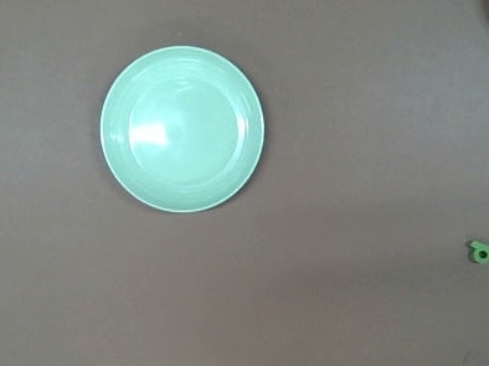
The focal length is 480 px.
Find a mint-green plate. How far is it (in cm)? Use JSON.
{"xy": [183, 120], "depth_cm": 60.3}
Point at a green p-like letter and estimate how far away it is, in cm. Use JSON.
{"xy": [480, 254], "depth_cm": 63.3}
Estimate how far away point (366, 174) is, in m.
0.619
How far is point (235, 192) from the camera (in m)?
0.598
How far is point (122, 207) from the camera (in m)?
0.623
